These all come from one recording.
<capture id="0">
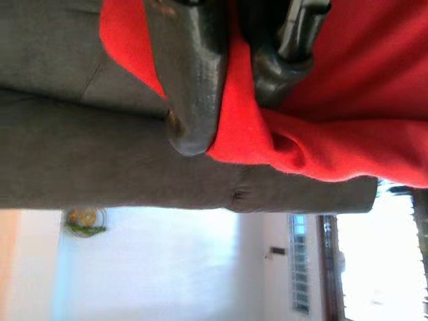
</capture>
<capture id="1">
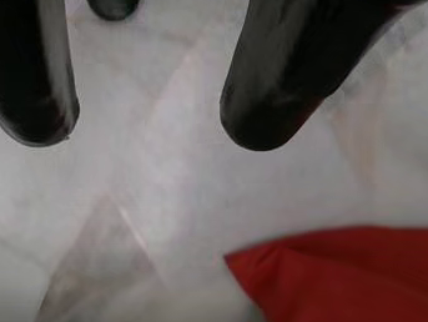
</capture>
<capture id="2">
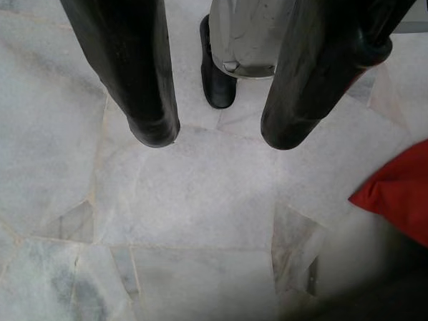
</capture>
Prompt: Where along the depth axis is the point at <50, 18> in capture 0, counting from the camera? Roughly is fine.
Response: 47 centimetres

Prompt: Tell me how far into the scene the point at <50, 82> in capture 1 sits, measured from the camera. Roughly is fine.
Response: 7 centimetres

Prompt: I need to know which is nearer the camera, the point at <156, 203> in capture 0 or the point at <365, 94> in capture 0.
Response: The point at <365, 94> in capture 0

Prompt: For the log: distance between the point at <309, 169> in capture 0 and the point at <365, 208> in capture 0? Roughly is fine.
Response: 108 centimetres

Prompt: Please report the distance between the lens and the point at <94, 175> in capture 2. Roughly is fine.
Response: 62 centimetres

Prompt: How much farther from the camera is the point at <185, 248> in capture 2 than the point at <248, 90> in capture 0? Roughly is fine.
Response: 60 centimetres

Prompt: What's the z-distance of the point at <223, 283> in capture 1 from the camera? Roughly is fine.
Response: 68 centimetres

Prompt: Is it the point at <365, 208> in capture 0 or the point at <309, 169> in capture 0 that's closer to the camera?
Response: The point at <309, 169> in capture 0

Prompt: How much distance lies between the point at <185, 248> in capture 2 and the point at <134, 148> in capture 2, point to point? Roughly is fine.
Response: 26 centimetres

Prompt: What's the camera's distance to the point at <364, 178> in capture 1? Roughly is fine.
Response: 70 centimetres

